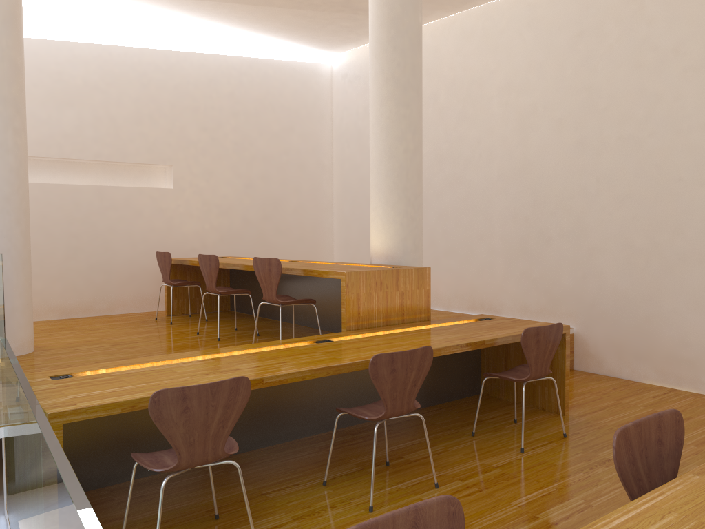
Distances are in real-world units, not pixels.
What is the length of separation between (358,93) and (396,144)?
3287 mm

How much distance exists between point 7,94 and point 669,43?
193 inches

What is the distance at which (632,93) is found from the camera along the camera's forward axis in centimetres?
496

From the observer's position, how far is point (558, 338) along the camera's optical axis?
11.8ft

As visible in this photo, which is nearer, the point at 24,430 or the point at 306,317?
the point at 24,430

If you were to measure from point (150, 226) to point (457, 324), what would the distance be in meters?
4.06

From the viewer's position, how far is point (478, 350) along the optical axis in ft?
15.1

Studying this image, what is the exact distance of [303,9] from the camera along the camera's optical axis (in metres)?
6.35

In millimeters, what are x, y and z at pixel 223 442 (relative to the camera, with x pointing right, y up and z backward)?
(-482, -664, -2279)

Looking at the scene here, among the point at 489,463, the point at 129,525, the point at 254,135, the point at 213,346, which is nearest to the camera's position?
the point at 129,525

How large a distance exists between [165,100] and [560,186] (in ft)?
14.2

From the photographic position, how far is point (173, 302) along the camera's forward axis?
6.45 meters

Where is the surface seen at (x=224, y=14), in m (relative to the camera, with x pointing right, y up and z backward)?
(-1.37, 2.68, -6.54)

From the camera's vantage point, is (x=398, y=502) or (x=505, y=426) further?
(x=505, y=426)

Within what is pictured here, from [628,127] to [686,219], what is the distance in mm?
890

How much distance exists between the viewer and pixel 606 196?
517 cm

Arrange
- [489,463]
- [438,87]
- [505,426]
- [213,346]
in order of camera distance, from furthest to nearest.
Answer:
1. [438,87]
2. [213,346]
3. [505,426]
4. [489,463]

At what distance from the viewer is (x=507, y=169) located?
5967mm

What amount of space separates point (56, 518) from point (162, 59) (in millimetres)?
6412

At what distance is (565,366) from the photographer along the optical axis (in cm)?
406

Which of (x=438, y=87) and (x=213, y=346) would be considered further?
(x=438, y=87)

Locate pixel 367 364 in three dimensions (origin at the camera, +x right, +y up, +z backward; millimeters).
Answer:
(77, -496, -3023)

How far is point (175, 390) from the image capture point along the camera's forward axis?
212 cm
